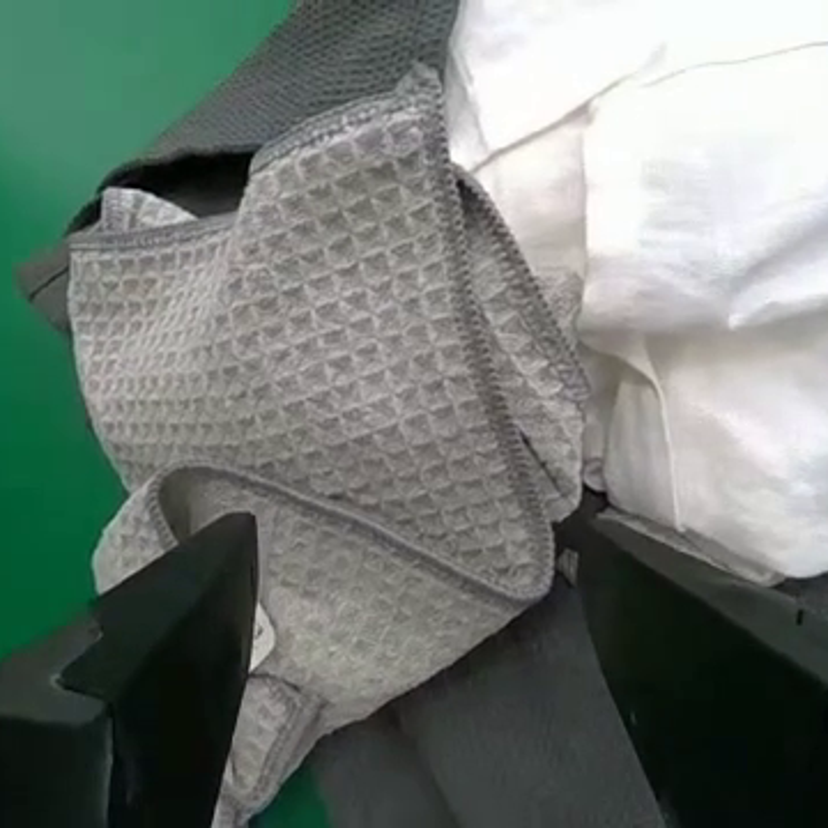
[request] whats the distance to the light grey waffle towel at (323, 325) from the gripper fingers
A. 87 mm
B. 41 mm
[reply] A.
